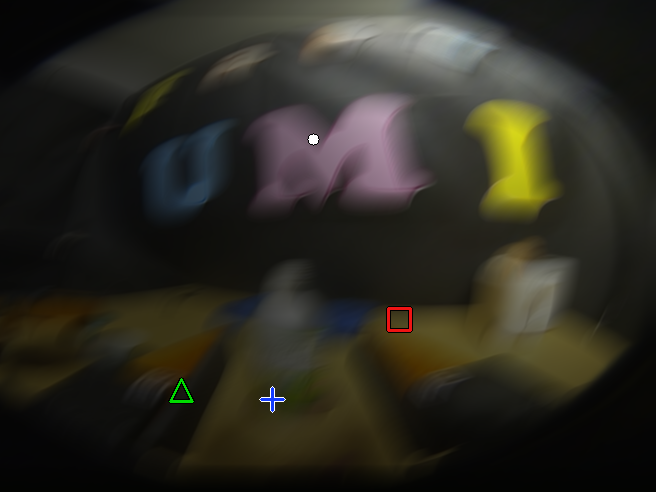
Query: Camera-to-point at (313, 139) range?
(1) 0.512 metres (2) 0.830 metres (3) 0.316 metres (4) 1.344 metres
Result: 1
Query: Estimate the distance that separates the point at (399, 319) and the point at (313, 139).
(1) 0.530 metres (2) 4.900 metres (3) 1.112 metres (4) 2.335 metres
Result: 1
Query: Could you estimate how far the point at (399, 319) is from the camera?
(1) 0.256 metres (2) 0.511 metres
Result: 2
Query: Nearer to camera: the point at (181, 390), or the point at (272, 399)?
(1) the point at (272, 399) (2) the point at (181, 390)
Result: 2
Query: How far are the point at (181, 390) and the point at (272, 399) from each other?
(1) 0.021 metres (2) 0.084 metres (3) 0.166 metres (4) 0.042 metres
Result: 3
